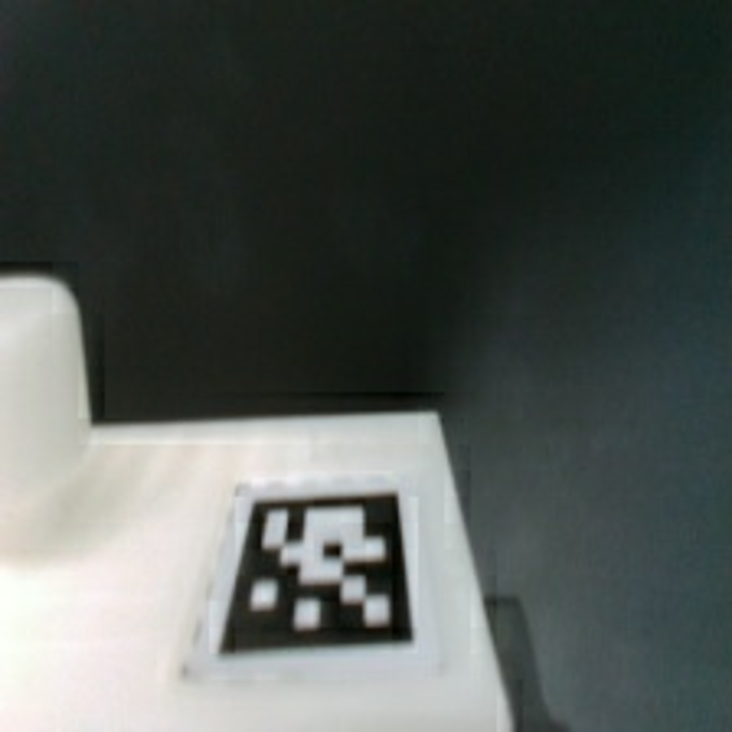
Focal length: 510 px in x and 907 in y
Work out how far the surface at (625, 44) is from the camera's viewpoint.
A) 9.7 cm B) 5.0 cm
A
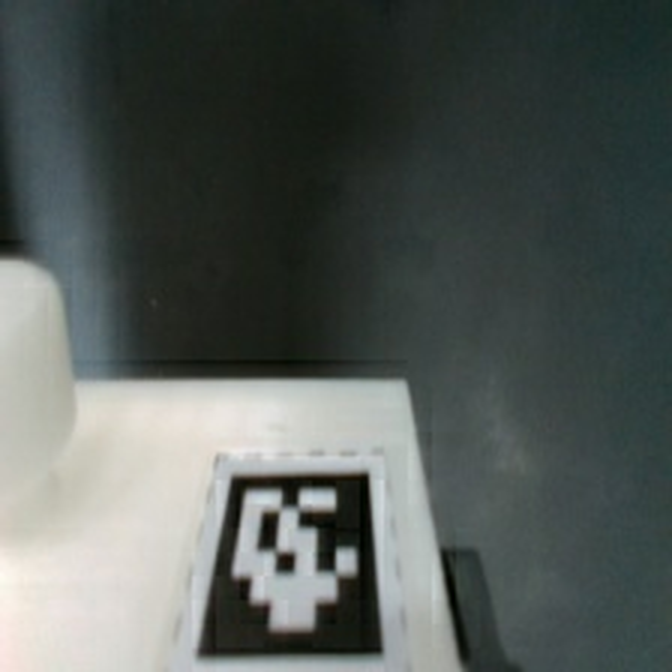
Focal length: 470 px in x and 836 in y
Work out how far the surface at (139, 31) is from the camera's viewpoint.
A) 6.1 cm B) 11.9 cm C) 23.2 cm D) 3.1 cm
B
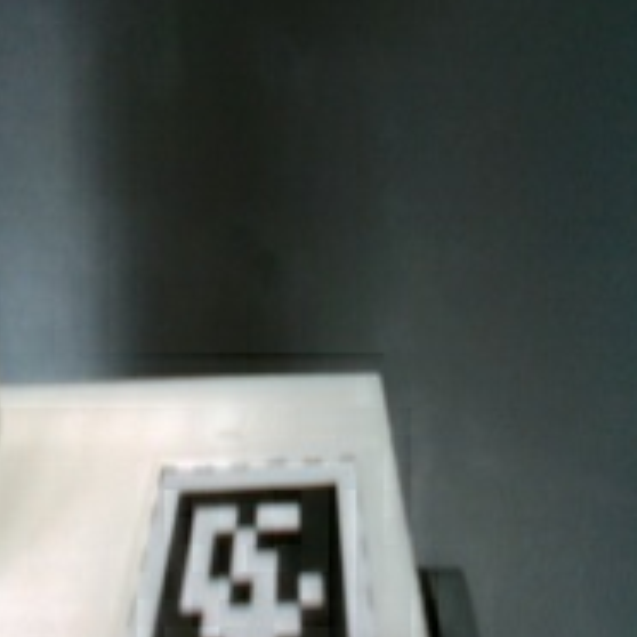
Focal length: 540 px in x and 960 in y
Work out how far the surface at (118, 18) is from the camera's viewpoint.
A) 23.8 cm B) 77.7 cm C) 43.0 cm D) 13.2 cm
D
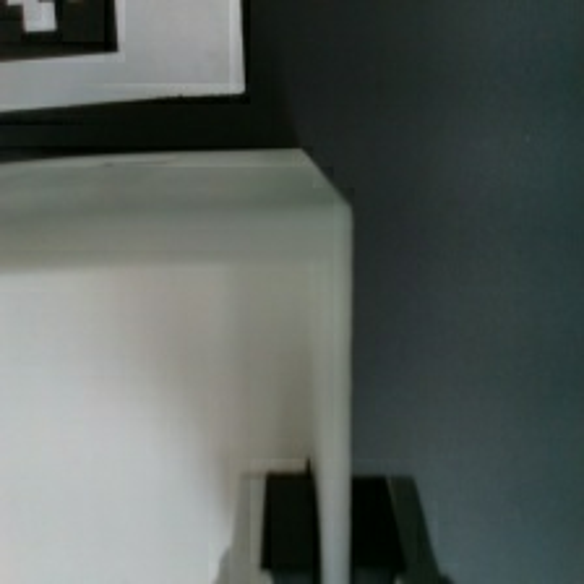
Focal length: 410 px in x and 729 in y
Work out how far the surface at (183, 89) is from the camera's viewpoint.
A) 4.0 cm B) 17.0 cm C) 8.2 cm
B
